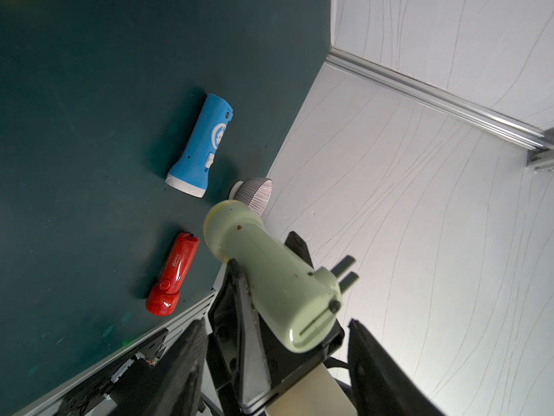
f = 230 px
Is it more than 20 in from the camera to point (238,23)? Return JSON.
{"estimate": false}

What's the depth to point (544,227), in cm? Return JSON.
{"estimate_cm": 54.5}

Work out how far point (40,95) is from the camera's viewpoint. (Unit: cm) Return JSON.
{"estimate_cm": 15.0}

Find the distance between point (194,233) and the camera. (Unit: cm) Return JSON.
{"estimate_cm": 42.3}

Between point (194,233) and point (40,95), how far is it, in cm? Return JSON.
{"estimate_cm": 29.5}

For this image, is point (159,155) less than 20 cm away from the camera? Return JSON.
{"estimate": false}

